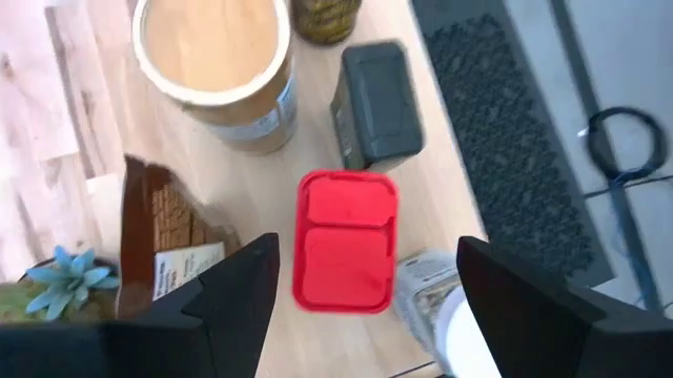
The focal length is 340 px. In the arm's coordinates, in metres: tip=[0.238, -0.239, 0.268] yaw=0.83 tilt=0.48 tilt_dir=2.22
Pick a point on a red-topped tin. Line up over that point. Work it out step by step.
Red-topped tin: at (345, 242)
Going straight down, the gripper lands at: (358, 246)
Offset right in the image ≈ -0.006 m
Offset up in the image ≈ 0.002 m
Image right, in the arm's axes = (cos(yaw), sin(yaw)) = (cos(0.83), sin(0.83)) = (0.675, 0.738)
Image up, in the arm's axes = (-sin(yaw), cos(yaw)) = (-0.738, 0.675)
Move = offset right × image right + offset up × image up = -0.006 × (0.675, 0.738) + 0.002 × (-0.738, 0.675) = (-0.006, -0.003) m
Goal = tip + move = (0.238, -0.239) + (-0.006, -0.003) = (0.232, -0.242) m
Distance to move = √((-0.006)² + (-0.003)²) = 0.007 m
Lined up to begin with (within 0.02 m)? 0.007 < 0.02, so yes
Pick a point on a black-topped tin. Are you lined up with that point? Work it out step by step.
Black-topped tin: at (379, 100)
Going straight down, the gripper lands at: (358, 246)
Offset right in the image ≈ 0.012 m
Offset up in the image ≈ 0.068 m
Image right, in the arm's axes = (cos(yaw), sin(yaw)) = (cos(0.83), sin(0.83)) = (0.675, 0.738)
Image up, in the arm's axes = (-sin(yaw), cos(yaw)) = (-0.738, 0.675)
Move = offset right × image right + offset up × image up = 0.012 × (0.675, 0.738) + 0.068 × (-0.738, 0.675) = (-0.042, 0.055) m
Goal = tip + move = (0.238, -0.239) + (-0.042, 0.055) = (0.196, -0.184) m
Distance to move = √((-0.042)² + 0.055²) = 0.069 m
Lined up (within 0.02 m)? 0.069 ≥ 0.02, so no
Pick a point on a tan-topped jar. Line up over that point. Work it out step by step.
Tan-topped jar: at (216, 53)
Going straight down, the gripper lands at: (358, 246)
Offset right in the image ≈ -0.056 m
Offset up in the image ≈ 0.073 m
Image right, in the arm's axes = (cos(yaw), sin(yaw)) = (cos(0.83), sin(0.83)) = (0.675, 0.738)
Image up, in the arm's axes = (-sin(yaw), cos(yaw)) = (-0.738, 0.675)
Move = offset right × image right + offset up × image up = -0.056 × (0.675, 0.738) + 0.073 × (-0.738, 0.675) = (-0.092, 0.008) m
Goal = tip + move = (0.238, -0.239) + (-0.092, 0.008) = (0.146, -0.231) m
Distance to move = √((-0.092)² + 0.008²) = 0.092 m
Lined up to begin with (within 0.02 m)? 0.092 ≥ 0.02, so no
